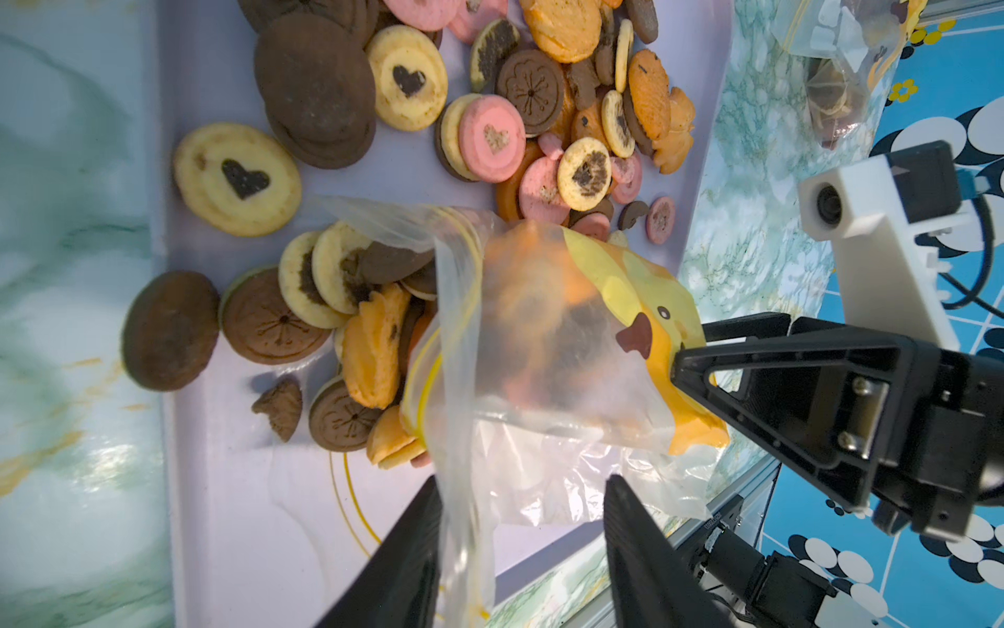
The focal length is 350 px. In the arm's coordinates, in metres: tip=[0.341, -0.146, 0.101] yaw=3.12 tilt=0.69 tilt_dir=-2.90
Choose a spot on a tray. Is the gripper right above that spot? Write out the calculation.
Tray: at (263, 570)
Spot straight below the gripper: (398, 366)
Offset right in the image ≈ -0.065 m
Offset up in the image ≈ -0.068 m
Image right, in the arm's axes = (cos(yaw), sin(yaw)) = (cos(3.12), sin(3.12)) = (-1.000, 0.022)
Image up, in the arm's axes = (-sin(yaw), cos(yaw)) = (-0.022, -1.000)
Move = offset right · image right + offset up · image up = -0.065 · (-1.000, 0.022) + (-0.068) · (-0.022, -1.000) = (0.066, 0.067) m
Target = tip + move = (0.341, -0.146) + (0.066, 0.067) = (0.407, -0.079) m
Distance to move = √(0.066² + 0.067²) = 0.094 m
Lined up (within 0.02 m)? 0.094 ≥ 0.02, so no
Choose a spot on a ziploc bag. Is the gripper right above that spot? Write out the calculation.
Ziploc bag: at (556, 293)
Spot straight below the gripper: (398, 366)
Offset right in the image ≈ 0.046 m
Offset up in the image ≈ 0.037 m
Image right, in the arm's axes = (cos(yaw), sin(yaw)) = (cos(3.12), sin(3.12)) = (-1.000, 0.022)
Image up, in the arm's axes = (-sin(yaw), cos(yaw)) = (-0.022, -1.000)
Move = offset right · image right + offset up · image up = 0.046 · (-1.000, 0.022) + 0.037 · (-0.022, -1.000) = (-0.047, -0.036) m
Target = tip + move = (0.341, -0.146) + (-0.047, -0.036) = (0.294, -0.182) m
Distance to move = √((-0.047)² + (-0.036)²) = 0.059 m
Lined up (within 0.02 m)? 0.059 ≥ 0.02, so no
